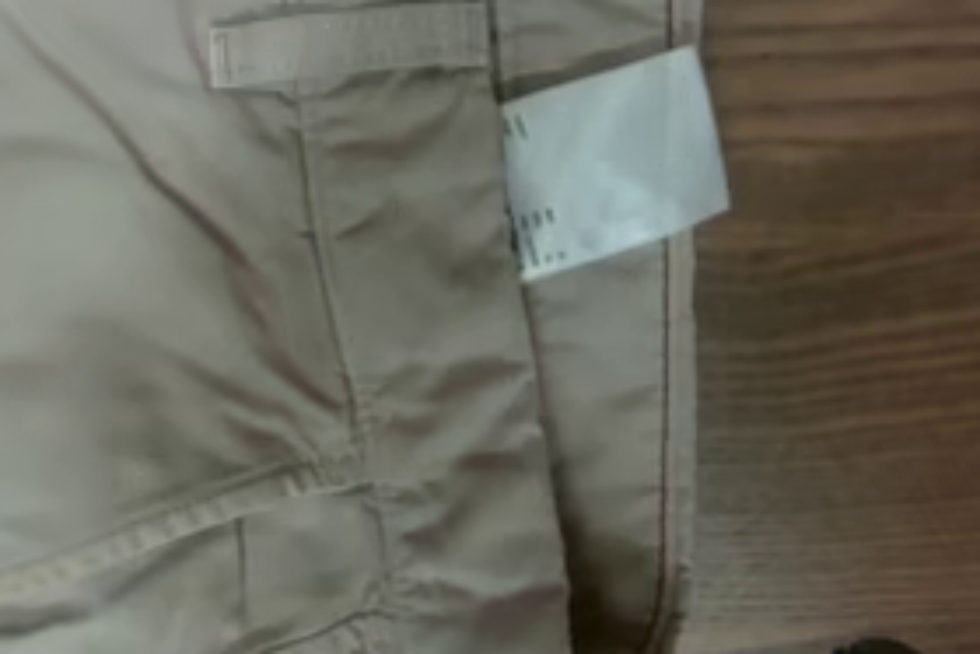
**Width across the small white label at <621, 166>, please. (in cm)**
4.3 cm

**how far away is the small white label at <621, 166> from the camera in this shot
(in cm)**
23.2 cm

